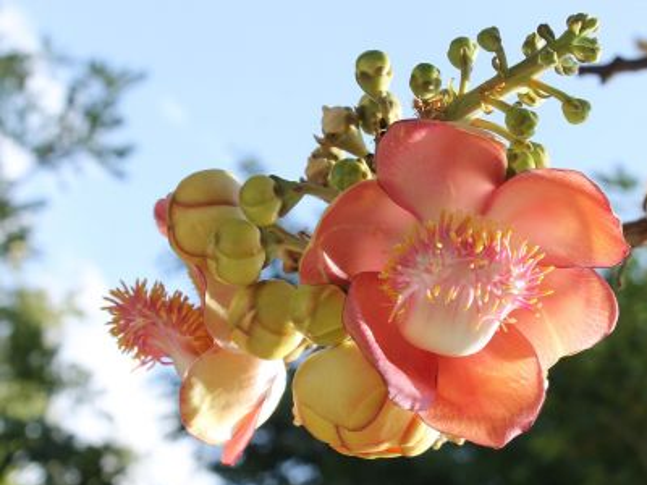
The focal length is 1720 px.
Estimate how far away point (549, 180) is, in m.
0.442
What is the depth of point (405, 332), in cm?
44.5
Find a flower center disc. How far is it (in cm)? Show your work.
Position in the image: (461, 283)
Edges: (393, 307), (542, 254)
Span in pixels = √((542 − 393)² + (307 − 254)²) = 158 px
Real span ≈ 4.1 cm
Depth = focal length × real span / span in pixels = 1720 × 4.1 / 158 = 44.6 cm
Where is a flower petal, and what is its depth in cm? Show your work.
Position in the image: (562, 217)
Edges: (502, 186), (628, 253)
Span in pixels = √((628 − 502)² + (253 − 186)²) = 143 px
Real span ≈ 3.8 cm
Depth = focal length × real span / span in pixels = 1720 × 3.8 / 143 = 45.7 cm
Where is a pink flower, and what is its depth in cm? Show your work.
Position in the image: (469, 277)
Edges: (382, 141), (541, 403)
Span in pixels = √((541 − 382)² + (403 − 141)²) = 306 px
Real span ≈ 8.0 cm
Depth = focal length × real span / span in pixels = 1720 × 8.0 / 306 = 45.0 cm
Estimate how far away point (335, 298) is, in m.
0.437
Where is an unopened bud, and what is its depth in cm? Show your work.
Position in the image: (355, 408)
Edges: (298, 369), (421, 453)
Span in pixels = √((421 − 298)² + (453 − 369)²) = 149 px
Real span ≈ 3.8 cm
Depth = focal length × real span / span in pixels = 1720 × 3.8 / 149 = 43.9 cm
